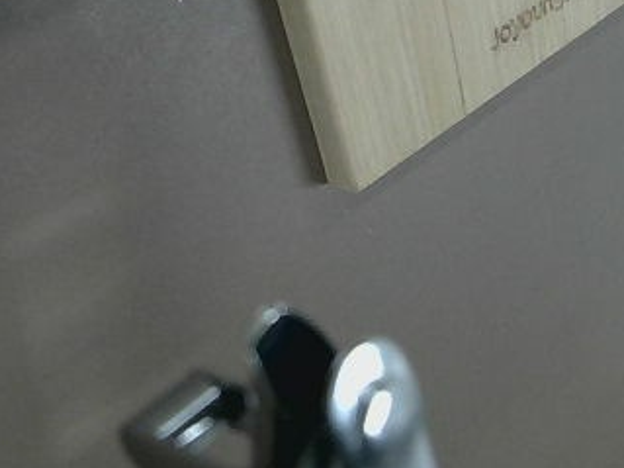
Prompt: In this picture, how far from the camera is point (194, 234)?
Response: 32.4 centimetres

Prompt: How much distance separates the camera from point (65, 326)?
Response: 29.9 centimetres

Prompt: depth from camera for point (165, 200)
Response: 31.2 centimetres

Prompt: camera to point (480, 420) distance pls
Response: 48.0 centimetres

Prompt: Give me the difference in range between point (171, 190) and point (34, 83), the first being farther.
Response: 4.5 centimetres

